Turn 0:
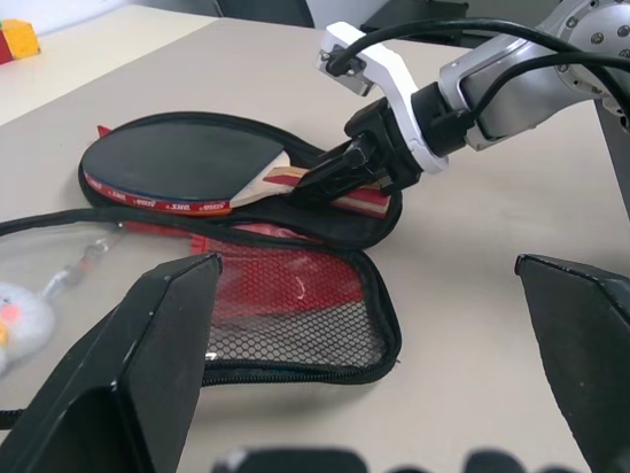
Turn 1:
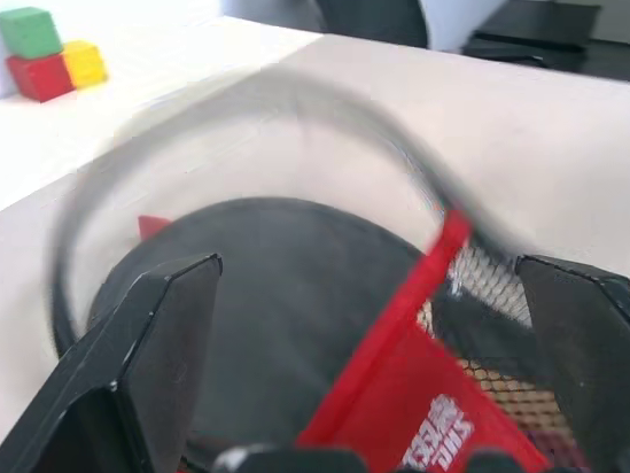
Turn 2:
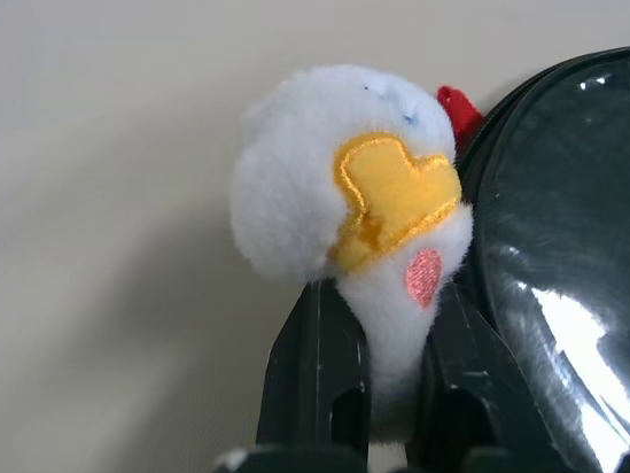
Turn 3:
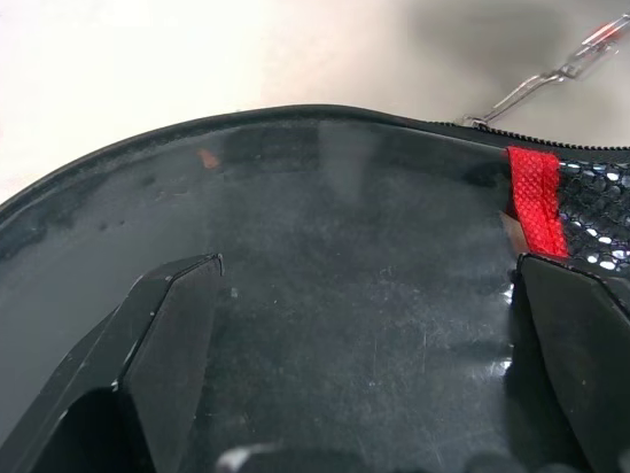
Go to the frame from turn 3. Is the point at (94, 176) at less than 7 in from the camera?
yes

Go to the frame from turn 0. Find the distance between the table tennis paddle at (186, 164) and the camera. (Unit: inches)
The photo places the table tennis paddle at (186, 164) at a depth of 15.7 in.

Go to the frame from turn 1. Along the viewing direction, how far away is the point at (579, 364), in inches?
As far as I can tell, the point at (579, 364) is 3.0 in from the camera.

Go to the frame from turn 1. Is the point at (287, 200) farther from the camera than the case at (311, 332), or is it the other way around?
Between the point at (287, 200) and the case at (311, 332), the one lying at greater depth is the point at (287, 200).

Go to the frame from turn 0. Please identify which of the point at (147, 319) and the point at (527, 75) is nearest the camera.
Comparing how far the point at (147, 319) and the point at (527, 75) are from the camera, the nearer is the point at (147, 319).

